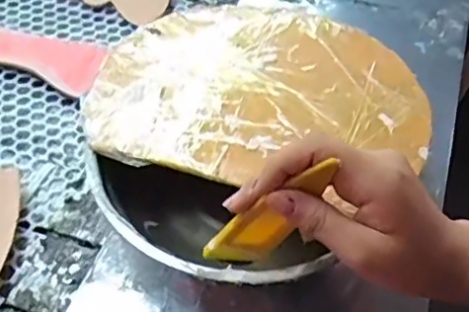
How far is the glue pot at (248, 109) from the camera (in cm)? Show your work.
Endpoints: (83, 132), (432, 132)
Actual span ≈ 26.5 cm
Span in pixels = 432 - 83 = 349 px
Focal length ≈ 580 px
Depth = focal length * actual span / span in pixels = 580 * 26.5 / 349 = 44.0 cm
